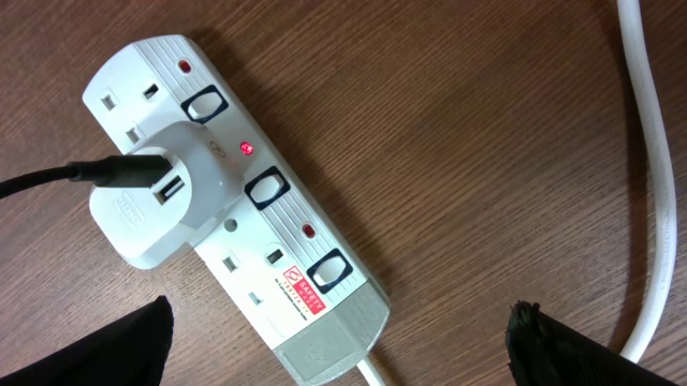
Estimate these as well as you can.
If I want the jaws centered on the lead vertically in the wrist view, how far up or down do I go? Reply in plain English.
Go 1.4 cm up.
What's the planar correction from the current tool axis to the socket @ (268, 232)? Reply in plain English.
To line the gripper up with the socket @ (268, 232) in its own frame, it should move 3.7 cm to the left and 2.3 cm down.
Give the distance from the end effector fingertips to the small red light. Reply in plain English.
The gap is 11.6 cm.
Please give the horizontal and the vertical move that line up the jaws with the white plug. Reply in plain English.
7.8 cm to the left and 0.4 cm up in the gripper frame.
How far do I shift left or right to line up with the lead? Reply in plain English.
About 15.9 cm to the right, I think.
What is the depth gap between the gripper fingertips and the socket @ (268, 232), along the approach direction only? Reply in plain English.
8.4 cm.
